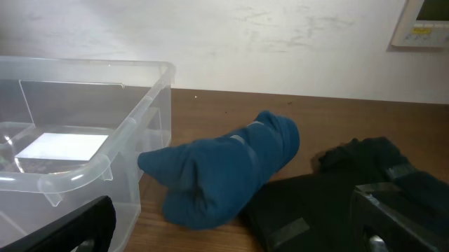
1. If the gripper visits the grey strip at 297,227 and then comes home, is the homeward part of the trip rightward as seen from the wrist camera? Return JSON.
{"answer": "no"}
2. Where, left or right, would the grey strip at 297,227 be in a top-bottom flipped copy of the picture? Return JSON.
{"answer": "right"}
3. If this photo were rotated 90 degrees clockwise, would the container at 86,108 end up nearer the top or bottom? Return JSON.
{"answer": "top"}
